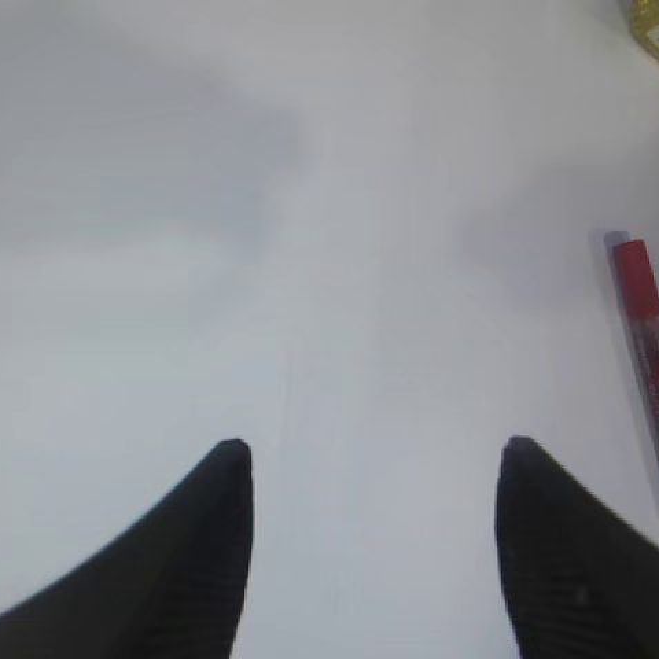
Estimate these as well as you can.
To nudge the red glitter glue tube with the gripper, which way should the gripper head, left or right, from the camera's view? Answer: right
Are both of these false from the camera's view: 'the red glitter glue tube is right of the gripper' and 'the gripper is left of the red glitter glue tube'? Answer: no
